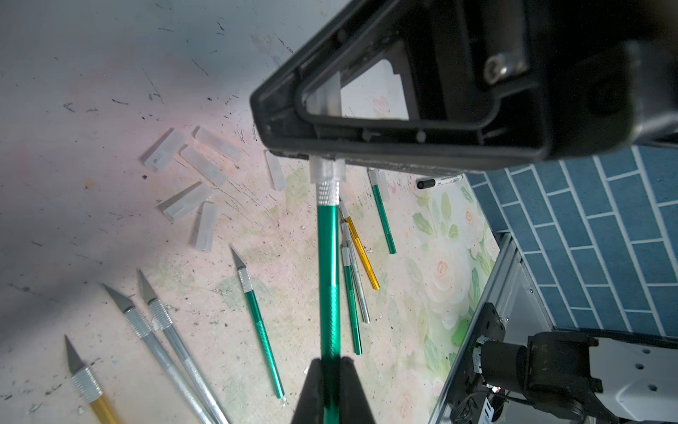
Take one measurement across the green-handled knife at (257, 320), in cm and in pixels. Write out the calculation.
Physical span: about 12.7 cm
Opposite edges: (236, 253), (282, 397)
Apparent span = sqrt((282 - 236)^2 + (397 - 253)^2) = 151 px
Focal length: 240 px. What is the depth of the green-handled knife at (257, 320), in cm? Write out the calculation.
Depth = focal length * physical span / apparent span = 240 * 12.7 / 151 = 20.2 cm
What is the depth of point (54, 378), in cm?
14.5
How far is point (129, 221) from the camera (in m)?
0.178
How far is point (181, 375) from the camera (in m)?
0.179
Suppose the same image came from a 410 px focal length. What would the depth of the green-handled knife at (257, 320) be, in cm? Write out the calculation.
Depth = focal length * physical span / apparent span = 410 * 12.7 / 151 = 34.5 cm
